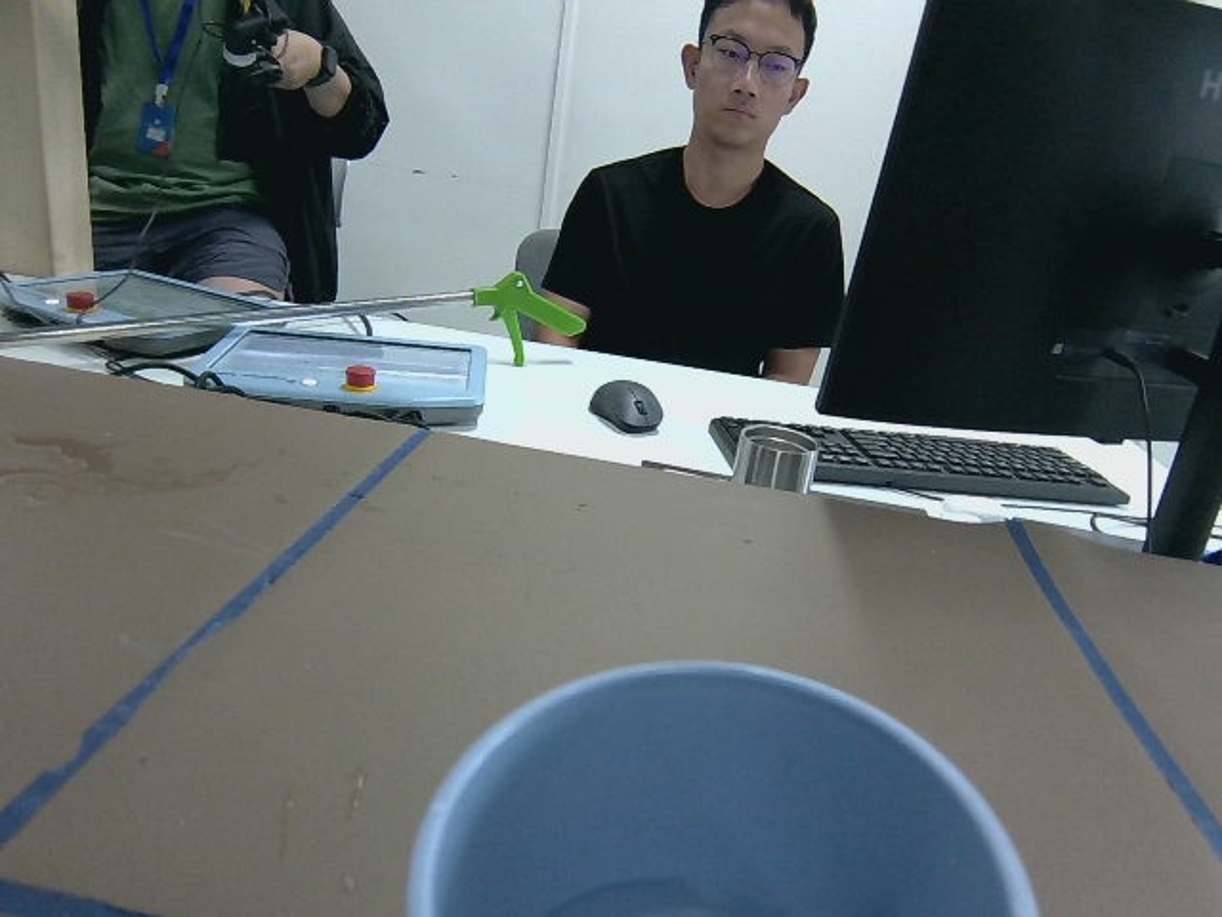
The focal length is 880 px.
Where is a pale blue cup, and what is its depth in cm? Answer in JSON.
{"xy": [669, 788], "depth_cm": 16.6}
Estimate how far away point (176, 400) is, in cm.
60.4
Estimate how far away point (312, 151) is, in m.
1.650
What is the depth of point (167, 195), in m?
1.536
